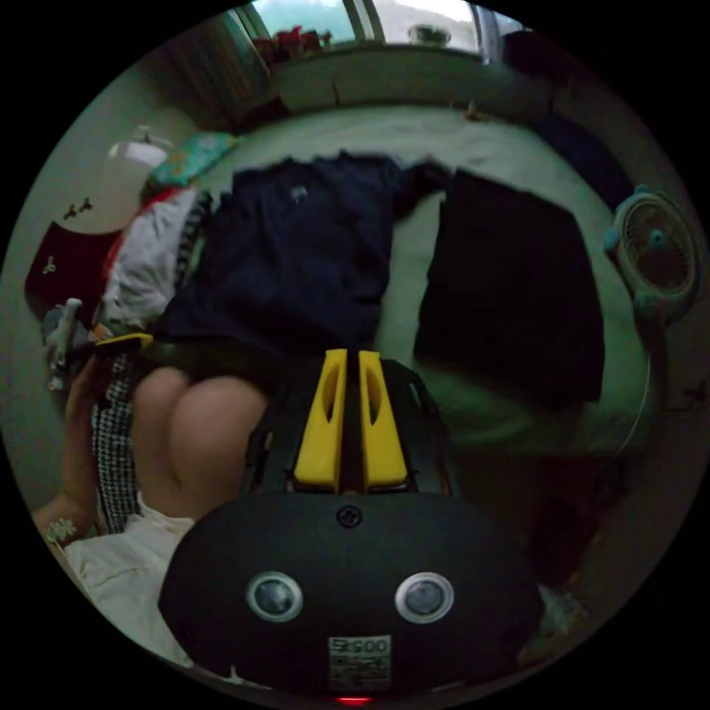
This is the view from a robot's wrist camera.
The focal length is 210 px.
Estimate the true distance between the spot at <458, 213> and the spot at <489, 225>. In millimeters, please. I'd say 55 mm.
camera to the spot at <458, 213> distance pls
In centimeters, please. About 27.2 cm.
